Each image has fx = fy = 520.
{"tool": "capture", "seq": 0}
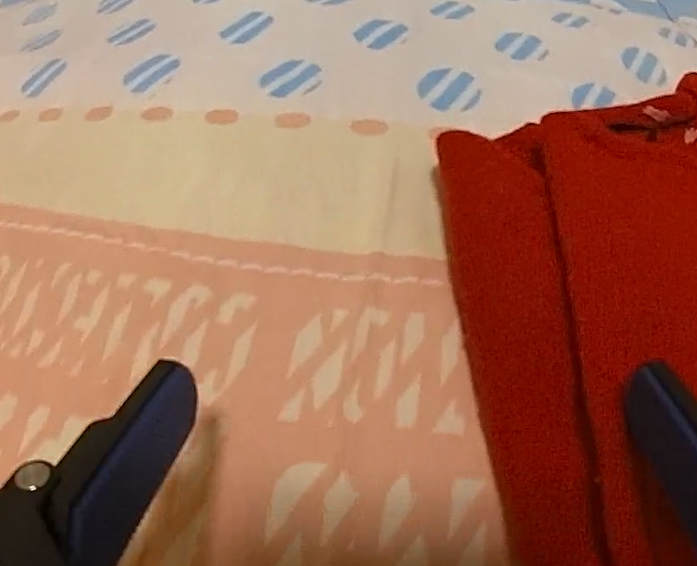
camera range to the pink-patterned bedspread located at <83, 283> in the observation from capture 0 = 0.16 metres
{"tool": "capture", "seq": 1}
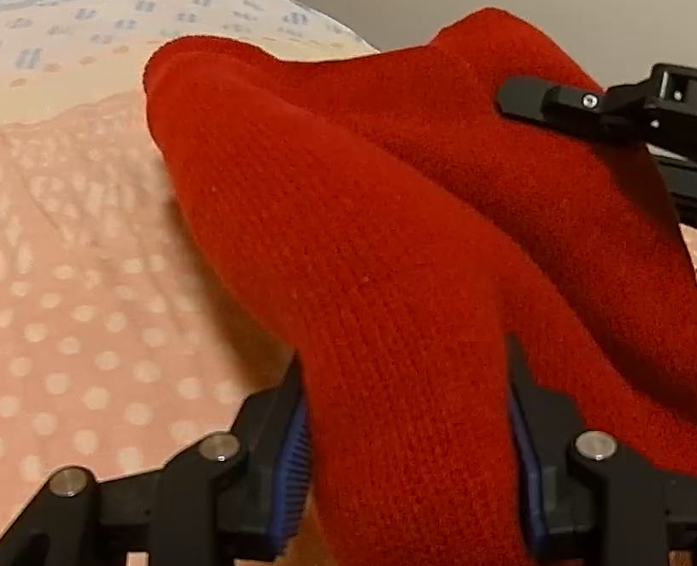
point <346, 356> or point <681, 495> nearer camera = point <681, 495>
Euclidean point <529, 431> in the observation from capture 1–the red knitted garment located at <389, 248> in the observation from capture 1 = 0.05 metres
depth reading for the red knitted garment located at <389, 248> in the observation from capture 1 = 0.11 metres
